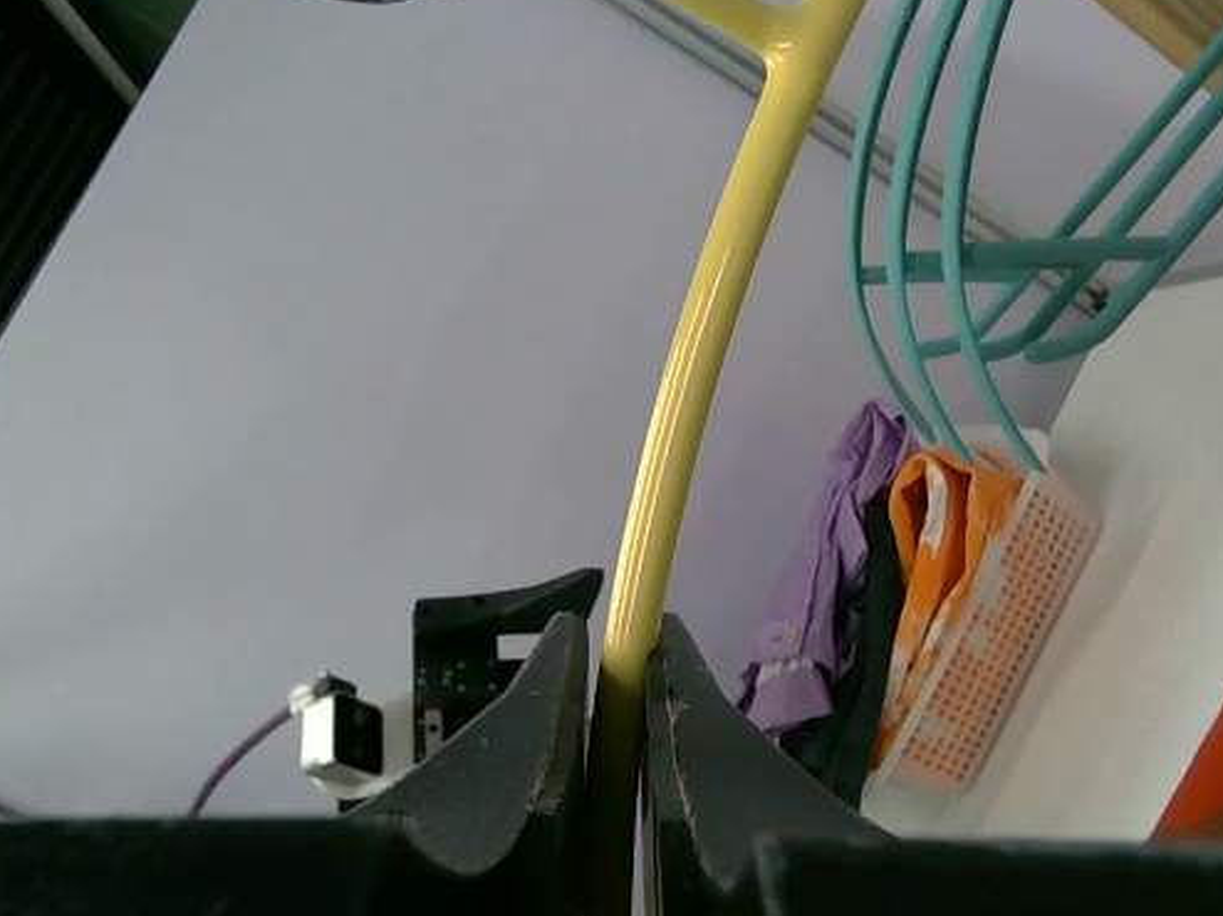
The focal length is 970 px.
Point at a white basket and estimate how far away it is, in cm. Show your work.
Position in the image: (1026, 578)
Endpoints: (919, 786), (1070, 491)
Size in pixels = sqrt((1070 - 919)^2 + (786 - 491)^2) = 331 px
Real size ≈ 28.1 cm
Depth = focal length * real size / size in pixels = 970 * 28.1 / 331 = 82.3 cm
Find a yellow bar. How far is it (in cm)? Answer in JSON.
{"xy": [800, 40], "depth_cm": 10.8}
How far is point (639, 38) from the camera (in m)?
0.959
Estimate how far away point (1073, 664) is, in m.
0.800
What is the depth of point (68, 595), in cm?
88.5
